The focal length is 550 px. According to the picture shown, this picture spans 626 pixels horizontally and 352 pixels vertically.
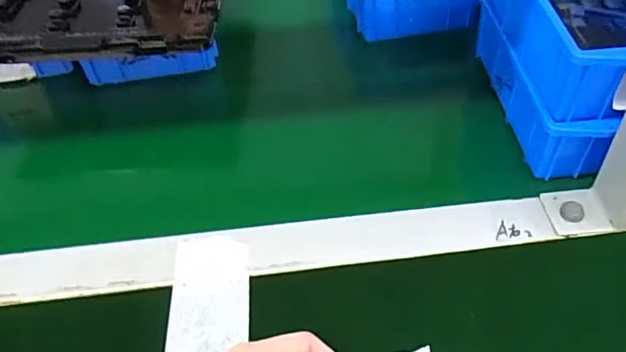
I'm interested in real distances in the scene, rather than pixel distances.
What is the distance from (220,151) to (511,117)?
32.7 centimetres

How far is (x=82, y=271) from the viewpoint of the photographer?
39.6 centimetres

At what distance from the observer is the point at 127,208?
0.626 meters

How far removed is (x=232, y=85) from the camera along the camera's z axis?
61.7cm

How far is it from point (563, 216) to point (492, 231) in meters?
0.055

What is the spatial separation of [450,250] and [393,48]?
0.969 ft

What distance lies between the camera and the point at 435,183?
617 mm

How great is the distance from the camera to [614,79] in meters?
0.349

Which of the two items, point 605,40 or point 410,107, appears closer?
point 605,40

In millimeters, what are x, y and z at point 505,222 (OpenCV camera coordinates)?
(141, 34, 392)

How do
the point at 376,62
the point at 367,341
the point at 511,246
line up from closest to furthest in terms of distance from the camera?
1. the point at 367,341
2. the point at 511,246
3. the point at 376,62

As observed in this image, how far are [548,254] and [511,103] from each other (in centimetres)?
13.8

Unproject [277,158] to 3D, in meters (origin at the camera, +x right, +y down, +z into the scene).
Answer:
(-0.040, -0.020, 0.640)

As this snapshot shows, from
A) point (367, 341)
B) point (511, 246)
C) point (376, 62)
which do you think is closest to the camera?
point (367, 341)

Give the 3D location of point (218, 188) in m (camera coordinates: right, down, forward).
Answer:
(-0.107, 0.015, 0.636)

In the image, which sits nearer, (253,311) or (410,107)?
(253,311)

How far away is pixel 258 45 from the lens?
61.0 cm

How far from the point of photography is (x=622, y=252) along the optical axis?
369mm

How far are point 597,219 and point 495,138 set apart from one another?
0.665ft

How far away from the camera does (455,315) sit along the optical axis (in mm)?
344

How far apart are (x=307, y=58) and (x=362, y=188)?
0.530 ft

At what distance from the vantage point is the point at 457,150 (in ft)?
1.974

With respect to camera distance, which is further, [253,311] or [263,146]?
[263,146]
